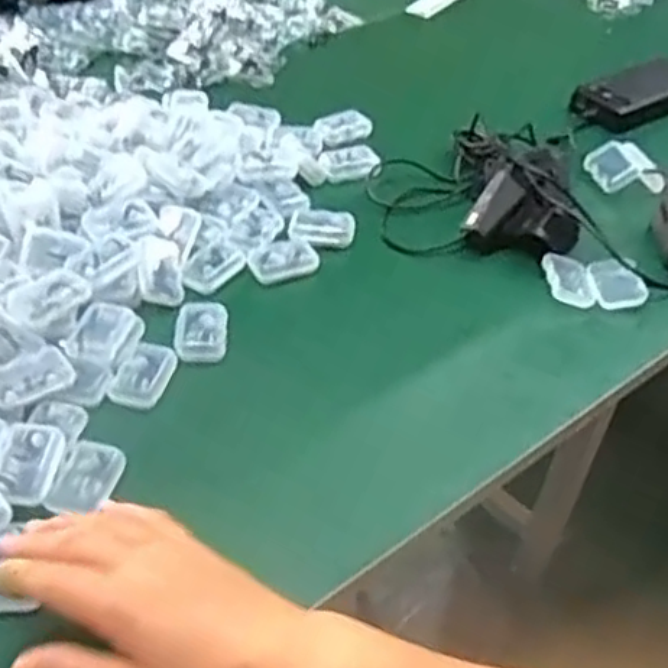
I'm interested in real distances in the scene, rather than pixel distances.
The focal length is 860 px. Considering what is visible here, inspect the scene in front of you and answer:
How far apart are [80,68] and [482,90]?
0.517 metres

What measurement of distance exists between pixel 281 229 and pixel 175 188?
0.095 meters

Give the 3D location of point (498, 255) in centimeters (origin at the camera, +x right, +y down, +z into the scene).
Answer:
(13.7, -6.5, 74.3)

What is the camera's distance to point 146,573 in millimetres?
404

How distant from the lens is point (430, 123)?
110.9 cm

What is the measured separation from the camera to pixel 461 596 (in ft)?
4.010

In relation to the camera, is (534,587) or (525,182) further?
(534,587)

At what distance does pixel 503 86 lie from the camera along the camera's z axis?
1169mm

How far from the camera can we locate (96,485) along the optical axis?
1.687 ft

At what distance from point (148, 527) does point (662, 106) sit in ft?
2.484

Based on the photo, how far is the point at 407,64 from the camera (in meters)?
1.108

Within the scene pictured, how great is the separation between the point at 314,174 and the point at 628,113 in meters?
0.350

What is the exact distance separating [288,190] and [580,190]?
27.9 cm

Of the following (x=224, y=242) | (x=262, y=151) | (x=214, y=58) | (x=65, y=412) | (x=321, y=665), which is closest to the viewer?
(x=321, y=665)

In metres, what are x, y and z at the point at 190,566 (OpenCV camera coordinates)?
(-0.072, 0.116, 0.418)

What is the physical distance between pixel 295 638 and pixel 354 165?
52.0 cm

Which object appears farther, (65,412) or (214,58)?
(214,58)

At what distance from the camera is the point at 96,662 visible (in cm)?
38.4

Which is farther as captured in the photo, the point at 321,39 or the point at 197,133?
the point at 321,39

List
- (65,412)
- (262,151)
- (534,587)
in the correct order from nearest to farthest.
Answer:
1. (65,412)
2. (262,151)
3. (534,587)

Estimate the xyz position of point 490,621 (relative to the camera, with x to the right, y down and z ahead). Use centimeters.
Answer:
(22.3, 41.0, 121.6)

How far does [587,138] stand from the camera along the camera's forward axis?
36.56 inches

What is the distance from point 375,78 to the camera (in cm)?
109.0
